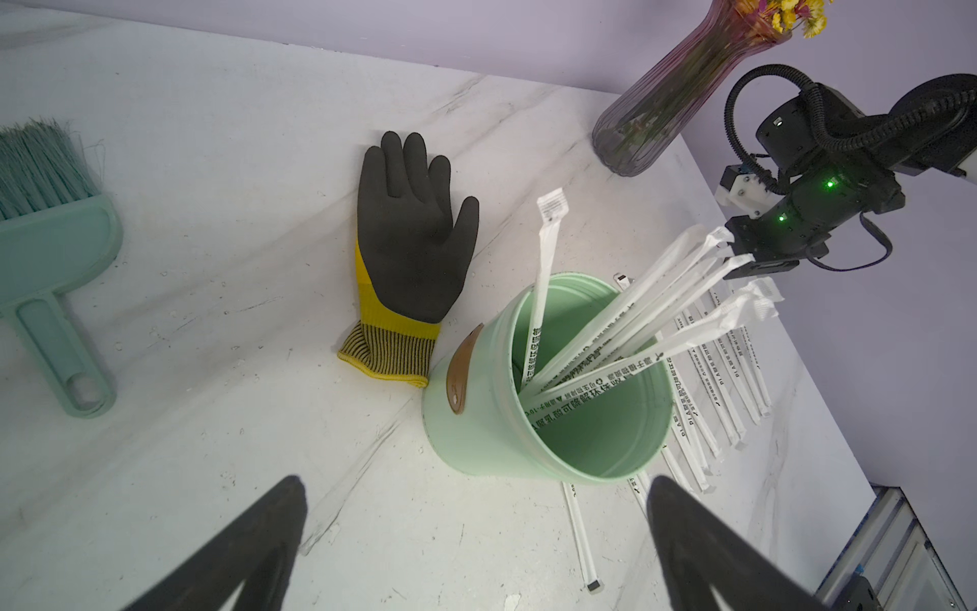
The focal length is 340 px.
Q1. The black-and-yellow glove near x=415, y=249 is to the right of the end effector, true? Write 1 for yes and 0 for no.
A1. 0

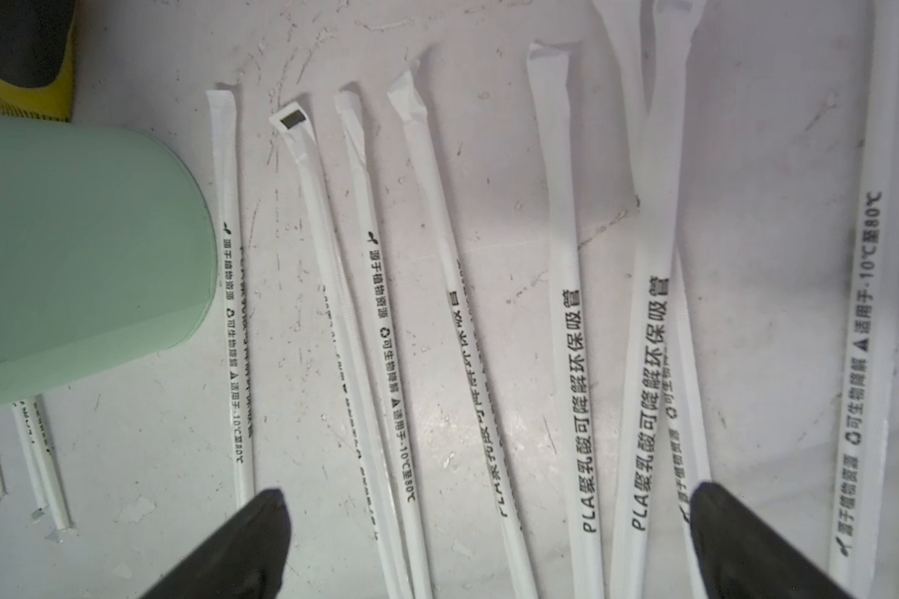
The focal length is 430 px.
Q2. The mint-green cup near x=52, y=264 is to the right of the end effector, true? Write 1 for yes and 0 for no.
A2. 0

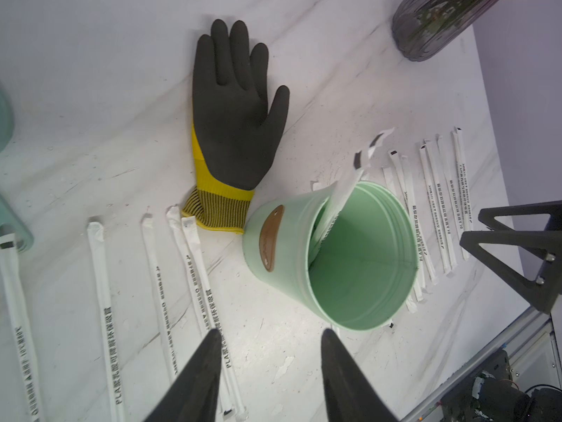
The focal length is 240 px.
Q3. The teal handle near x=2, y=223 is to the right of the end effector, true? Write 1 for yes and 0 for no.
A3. 0

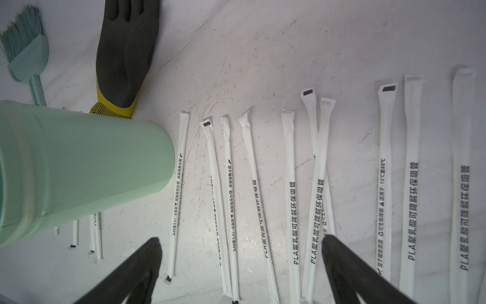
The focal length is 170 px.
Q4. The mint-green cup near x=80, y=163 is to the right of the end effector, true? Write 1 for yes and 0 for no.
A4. 0

